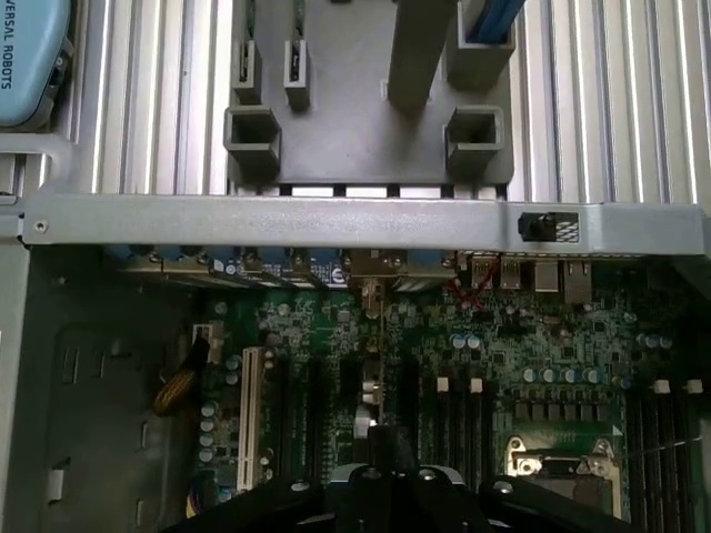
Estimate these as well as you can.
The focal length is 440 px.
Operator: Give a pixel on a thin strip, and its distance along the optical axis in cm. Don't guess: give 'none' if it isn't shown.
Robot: (381, 347), 28.4 centimeters
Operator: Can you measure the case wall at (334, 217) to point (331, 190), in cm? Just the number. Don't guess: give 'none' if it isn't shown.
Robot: 18.4
